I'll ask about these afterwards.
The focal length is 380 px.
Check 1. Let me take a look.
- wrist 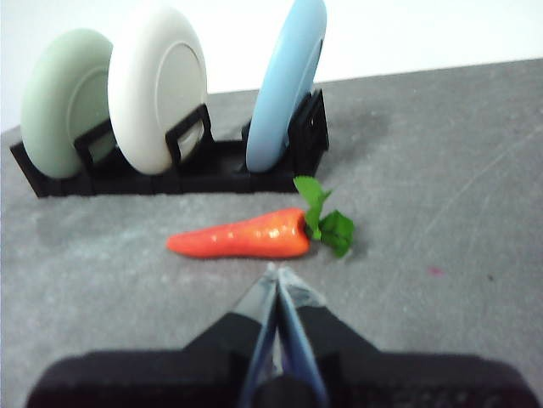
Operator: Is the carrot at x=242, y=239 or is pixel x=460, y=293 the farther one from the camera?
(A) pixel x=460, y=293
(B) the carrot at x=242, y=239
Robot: (B)
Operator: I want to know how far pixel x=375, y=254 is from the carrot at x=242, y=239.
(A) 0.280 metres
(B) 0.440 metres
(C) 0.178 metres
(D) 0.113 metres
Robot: (D)
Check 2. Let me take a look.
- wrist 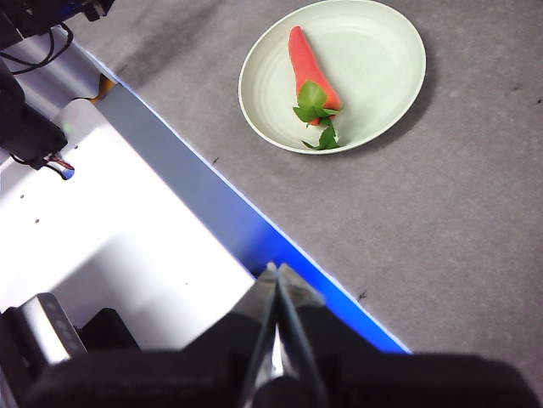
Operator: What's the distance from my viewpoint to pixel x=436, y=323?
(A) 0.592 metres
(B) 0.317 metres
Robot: (B)
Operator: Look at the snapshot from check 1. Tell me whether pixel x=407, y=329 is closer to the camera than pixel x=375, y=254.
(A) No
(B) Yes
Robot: (B)
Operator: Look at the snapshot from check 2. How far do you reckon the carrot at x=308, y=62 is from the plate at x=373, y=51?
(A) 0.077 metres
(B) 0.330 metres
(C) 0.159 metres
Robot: (A)
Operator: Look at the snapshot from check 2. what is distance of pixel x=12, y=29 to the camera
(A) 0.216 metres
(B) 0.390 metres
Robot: (B)
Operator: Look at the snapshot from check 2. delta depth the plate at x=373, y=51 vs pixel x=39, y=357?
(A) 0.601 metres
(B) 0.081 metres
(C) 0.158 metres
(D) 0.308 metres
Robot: (C)
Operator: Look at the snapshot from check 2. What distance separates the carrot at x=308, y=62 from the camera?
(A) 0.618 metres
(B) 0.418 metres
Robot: (B)
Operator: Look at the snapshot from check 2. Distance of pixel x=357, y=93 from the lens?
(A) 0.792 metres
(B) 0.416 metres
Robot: (B)
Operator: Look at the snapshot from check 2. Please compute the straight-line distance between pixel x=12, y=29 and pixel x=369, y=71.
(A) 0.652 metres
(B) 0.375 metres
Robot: (B)
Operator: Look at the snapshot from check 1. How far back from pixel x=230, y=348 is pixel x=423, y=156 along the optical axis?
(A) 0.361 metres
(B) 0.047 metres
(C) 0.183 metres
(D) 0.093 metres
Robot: (A)
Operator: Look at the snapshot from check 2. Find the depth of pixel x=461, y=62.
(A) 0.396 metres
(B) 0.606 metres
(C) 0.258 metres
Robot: (A)
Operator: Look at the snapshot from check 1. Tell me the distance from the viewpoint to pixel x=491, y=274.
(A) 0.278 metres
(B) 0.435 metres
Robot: (A)
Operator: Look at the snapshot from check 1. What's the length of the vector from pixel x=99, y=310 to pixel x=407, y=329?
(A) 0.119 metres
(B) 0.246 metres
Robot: (B)
